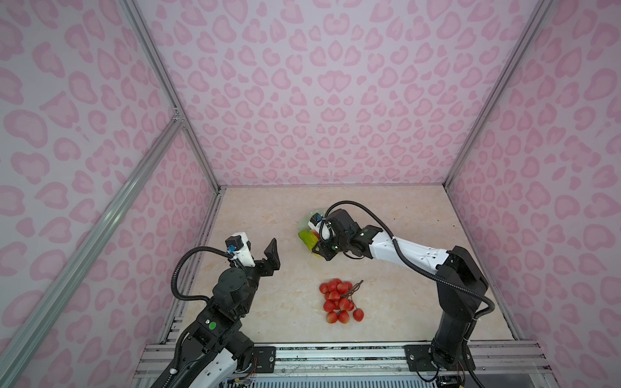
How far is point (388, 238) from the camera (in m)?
0.602
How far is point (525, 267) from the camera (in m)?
0.825
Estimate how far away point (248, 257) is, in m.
0.604
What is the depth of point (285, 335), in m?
0.802
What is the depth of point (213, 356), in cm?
50.3
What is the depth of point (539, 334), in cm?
76.6
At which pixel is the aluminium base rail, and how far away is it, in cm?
(375, 360), 76.0 cm
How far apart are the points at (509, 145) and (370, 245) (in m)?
0.698
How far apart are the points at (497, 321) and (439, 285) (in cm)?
55.7
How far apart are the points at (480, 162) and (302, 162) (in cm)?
78.2
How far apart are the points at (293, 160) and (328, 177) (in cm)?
20.0
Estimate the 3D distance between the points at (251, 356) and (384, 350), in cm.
41.3
